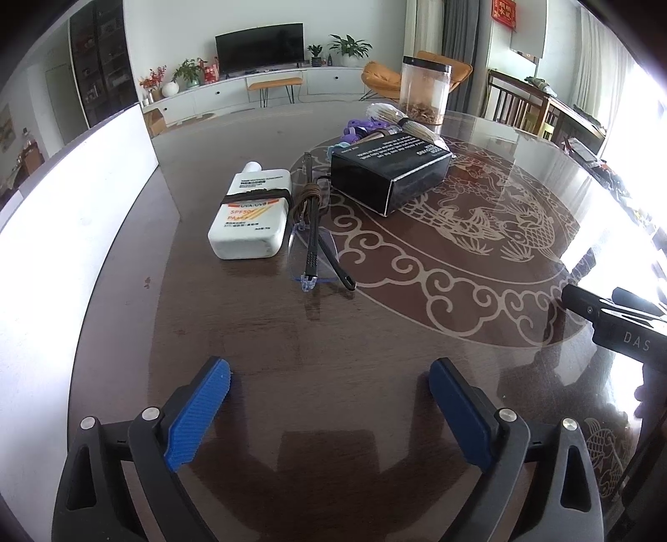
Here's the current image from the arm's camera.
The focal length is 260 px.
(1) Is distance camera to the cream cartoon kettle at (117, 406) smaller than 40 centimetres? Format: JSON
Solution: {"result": null}
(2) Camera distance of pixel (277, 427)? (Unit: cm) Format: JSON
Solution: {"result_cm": 10.1}
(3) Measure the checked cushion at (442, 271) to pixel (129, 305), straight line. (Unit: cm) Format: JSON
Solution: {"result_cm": null}
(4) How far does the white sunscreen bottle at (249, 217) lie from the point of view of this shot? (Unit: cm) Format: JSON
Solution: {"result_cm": 15.6}
